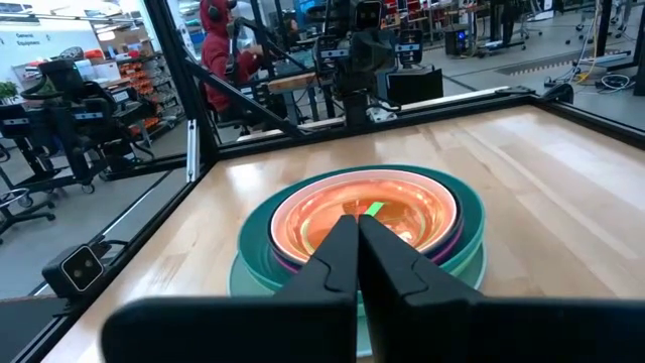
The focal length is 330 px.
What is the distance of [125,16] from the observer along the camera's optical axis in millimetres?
4418

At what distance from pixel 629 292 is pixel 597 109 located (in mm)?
3316

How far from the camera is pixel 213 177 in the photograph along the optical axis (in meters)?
0.698

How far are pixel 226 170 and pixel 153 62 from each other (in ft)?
14.740

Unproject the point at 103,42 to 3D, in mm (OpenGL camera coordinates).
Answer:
(-2833, 1815, -4231)

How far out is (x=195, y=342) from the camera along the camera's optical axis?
0.036 metres

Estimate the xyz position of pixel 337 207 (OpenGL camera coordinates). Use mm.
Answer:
(19, -28, -370)

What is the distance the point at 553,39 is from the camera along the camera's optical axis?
4.957 metres

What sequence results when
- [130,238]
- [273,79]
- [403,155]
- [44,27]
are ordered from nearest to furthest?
[130,238] → [403,155] → [273,79] → [44,27]

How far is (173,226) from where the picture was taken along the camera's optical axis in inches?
20.59

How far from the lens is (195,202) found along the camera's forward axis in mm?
596

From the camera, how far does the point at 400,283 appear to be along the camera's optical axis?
0.207 ft

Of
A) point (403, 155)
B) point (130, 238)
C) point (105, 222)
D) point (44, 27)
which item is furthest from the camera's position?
point (44, 27)

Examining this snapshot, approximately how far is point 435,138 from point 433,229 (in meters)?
0.385

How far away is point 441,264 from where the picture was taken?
0.781ft

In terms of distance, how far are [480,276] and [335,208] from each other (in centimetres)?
15.9

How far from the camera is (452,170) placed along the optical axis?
19.30 inches

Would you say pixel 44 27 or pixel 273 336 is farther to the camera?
pixel 44 27

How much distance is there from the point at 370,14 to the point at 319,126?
29.2cm

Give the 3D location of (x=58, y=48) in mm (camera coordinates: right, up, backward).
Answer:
(-3214, 1635, -3985)

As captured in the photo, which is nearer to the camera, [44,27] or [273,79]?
[273,79]

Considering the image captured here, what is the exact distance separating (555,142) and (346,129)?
392 millimetres

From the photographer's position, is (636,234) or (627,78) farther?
(627,78)
